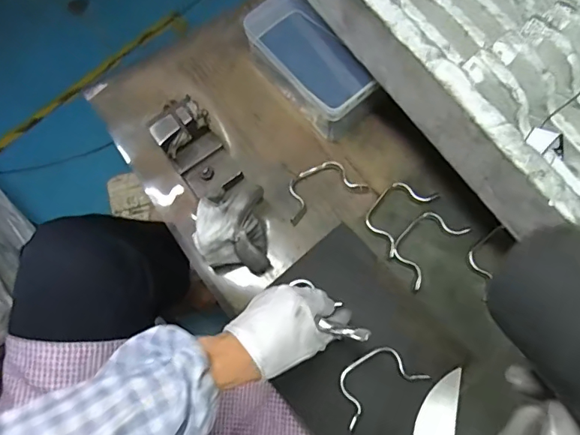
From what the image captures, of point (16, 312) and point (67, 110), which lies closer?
point (16, 312)

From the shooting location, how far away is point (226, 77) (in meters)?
0.652

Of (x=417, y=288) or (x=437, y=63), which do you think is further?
(x=417, y=288)

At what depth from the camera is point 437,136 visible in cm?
46.9

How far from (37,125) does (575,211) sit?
1.580 m

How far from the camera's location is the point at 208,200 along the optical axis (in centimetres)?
52.1

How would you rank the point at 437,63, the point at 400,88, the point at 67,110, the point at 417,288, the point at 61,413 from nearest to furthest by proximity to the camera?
the point at 61,413 < the point at 437,63 < the point at 400,88 < the point at 417,288 < the point at 67,110

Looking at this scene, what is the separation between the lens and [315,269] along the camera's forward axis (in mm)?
550

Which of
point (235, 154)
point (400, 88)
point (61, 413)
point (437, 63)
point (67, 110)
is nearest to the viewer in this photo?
point (61, 413)

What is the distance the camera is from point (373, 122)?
61.3 centimetres

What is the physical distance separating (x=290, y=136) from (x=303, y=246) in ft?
0.490

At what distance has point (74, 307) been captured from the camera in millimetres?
470

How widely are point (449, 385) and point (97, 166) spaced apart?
4.448ft

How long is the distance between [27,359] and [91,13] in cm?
165.2

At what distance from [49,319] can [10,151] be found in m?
1.261

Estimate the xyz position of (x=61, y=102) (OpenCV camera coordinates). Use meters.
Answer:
(-0.769, -0.388, 1.595)

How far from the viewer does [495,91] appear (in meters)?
0.422

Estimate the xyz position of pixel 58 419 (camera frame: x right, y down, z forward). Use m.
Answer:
(-0.178, 0.155, 0.364)

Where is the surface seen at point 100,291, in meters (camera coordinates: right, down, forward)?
(-0.194, 0.076, 0.484)

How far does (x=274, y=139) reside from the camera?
0.614 m

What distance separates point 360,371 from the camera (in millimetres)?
496

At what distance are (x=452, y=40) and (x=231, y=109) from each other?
292 mm

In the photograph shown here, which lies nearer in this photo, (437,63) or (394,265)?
(437,63)
